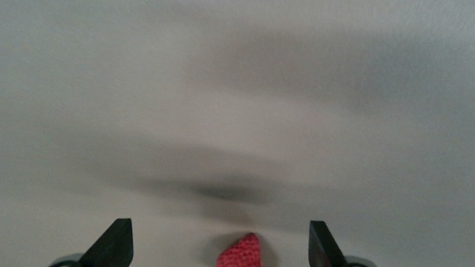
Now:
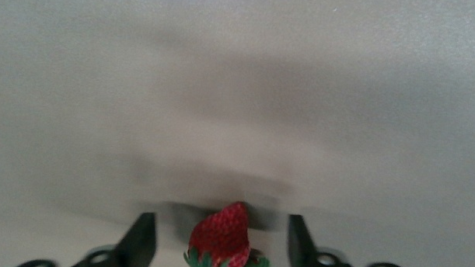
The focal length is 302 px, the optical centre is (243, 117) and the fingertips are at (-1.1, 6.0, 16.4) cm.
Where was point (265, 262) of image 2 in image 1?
out of view
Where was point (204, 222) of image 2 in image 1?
[226, 253]
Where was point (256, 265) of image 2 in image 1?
out of view
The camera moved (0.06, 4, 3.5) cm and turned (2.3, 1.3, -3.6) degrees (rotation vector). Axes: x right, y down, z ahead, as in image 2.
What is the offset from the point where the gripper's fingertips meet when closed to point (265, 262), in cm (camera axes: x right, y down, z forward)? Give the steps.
In image 1: out of view, so can't triangulate
Estimated depth ≈ 16.1 cm
Right of the camera = (x − centre x) × depth ÷ focal length = (265 − 243) × 16.1 ÷ 302 = 1.2 cm
Down from the camera = (y − centre y) × depth ÷ focal length = (262 − 117) × 16.1 ÷ 302 = 7.7 cm
Offset = (right, down, depth) − fingertips = (1.2, 7.7, 16.1) − (-1.1, 6.0, 16.4) = (2.3, 1.7, -0.3) cm
Would the fingertips close on that exact spot? no
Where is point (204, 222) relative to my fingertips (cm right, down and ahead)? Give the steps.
In image 1: (226, 253)
Lens distortion: small
Without the rotation = (226, 253) rotated by (-2.3, -1.3, 3.6) degrees = (210, 267)
Disparity in y = 267 − 222 = 45 px
Pixels from centre = 267 − 117 = 150 px
Depth = (focal length × move down − pixels from centre × move ahead) ÷ disparity = (302 × 4 − 150 × 3.5) ÷ 45 = (1208 − 525) ÷ 45 = 683 ÷ 45 = 15.2 cm
Right of the camera = (x − centre x) × depth ÷ focal length = (204 − 243) × 15.2 ÷ 302 = -2.0 cm
Down from the camera = (y − centre y) × depth ÷ focal length = (222 − 117) × 15.2 ÷ 302 = 5.3 cm
Offset = (right, down, depth) − fingertips = (-2.0, 5.3, 15.2) − (-1.1, 6.0, 16.4) = (-0.9, -0.7, -1.2) cm
Would the fingertips close on that exact spot? yes
